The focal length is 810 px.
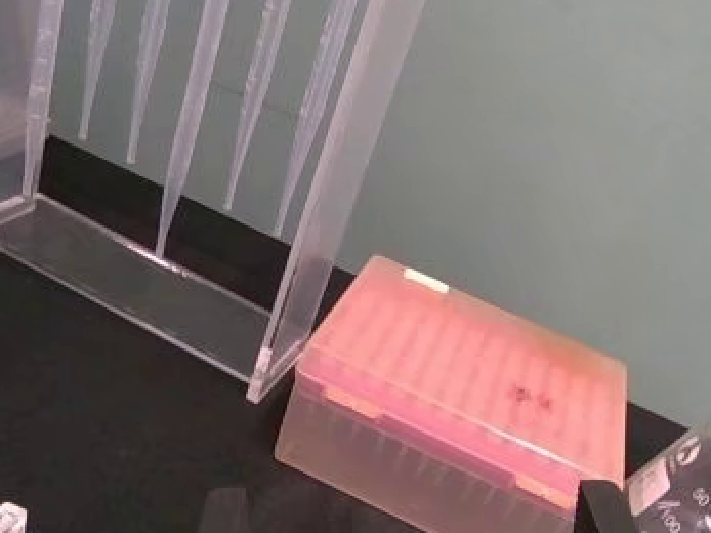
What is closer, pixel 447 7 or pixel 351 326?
pixel 351 326

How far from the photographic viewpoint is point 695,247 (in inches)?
26.18

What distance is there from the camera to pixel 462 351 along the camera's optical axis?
12.02 inches

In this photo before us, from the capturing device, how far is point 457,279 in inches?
29.18

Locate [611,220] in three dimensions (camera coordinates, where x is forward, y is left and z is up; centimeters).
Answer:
(67.7, -21.5, 3.9)

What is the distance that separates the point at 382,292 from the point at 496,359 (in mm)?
52

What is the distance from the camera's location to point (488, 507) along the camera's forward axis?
27.9cm

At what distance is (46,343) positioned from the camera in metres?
0.31

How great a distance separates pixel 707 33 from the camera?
1.962ft

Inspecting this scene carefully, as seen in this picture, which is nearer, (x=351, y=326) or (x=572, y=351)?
(x=351, y=326)

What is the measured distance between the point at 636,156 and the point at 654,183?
0.088 feet

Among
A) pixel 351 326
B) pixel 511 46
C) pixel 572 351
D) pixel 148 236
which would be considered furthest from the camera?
pixel 511 46

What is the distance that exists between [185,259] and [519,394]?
0.18m

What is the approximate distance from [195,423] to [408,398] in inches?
3.33

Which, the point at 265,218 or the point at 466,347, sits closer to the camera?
the point at 466,347

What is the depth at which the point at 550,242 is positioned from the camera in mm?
701

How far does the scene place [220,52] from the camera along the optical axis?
0.72 m

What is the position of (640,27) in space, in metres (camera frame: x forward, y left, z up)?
(0.610, -0.216, 0.181)

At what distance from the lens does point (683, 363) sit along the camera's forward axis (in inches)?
28.03

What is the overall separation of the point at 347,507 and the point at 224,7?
0.603 feet

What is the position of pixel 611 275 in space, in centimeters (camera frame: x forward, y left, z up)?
(69.6, -22.1, -0.8)

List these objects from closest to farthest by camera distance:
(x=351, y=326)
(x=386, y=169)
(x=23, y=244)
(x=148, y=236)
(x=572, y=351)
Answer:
1. (x=351, y=326)
2. (x=572, y=351)
3. (x=23, y=244)
4. (x=148, y=236)
5. (x=386, y=169)

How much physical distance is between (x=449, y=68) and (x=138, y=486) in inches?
19.09
